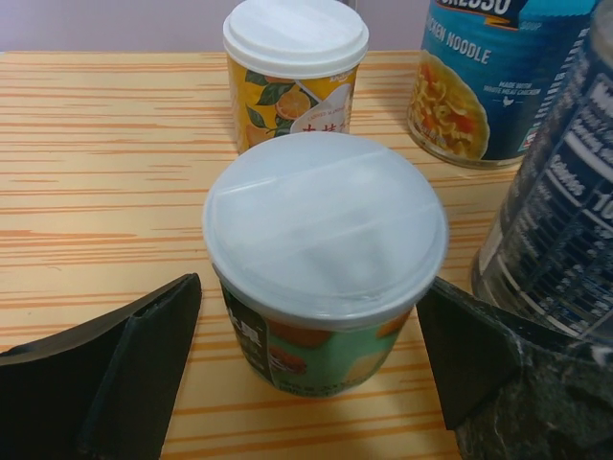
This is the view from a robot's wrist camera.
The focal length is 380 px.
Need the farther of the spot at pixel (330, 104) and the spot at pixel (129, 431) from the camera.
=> spot at pixel (330, 104)
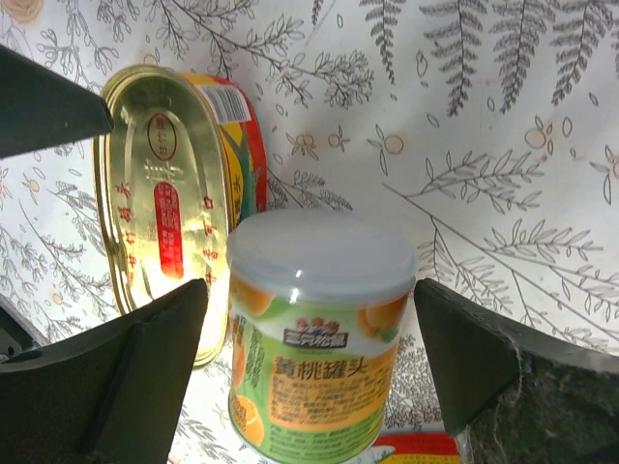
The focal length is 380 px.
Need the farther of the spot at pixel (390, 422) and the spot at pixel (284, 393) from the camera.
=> spot at pixel (390, 422)
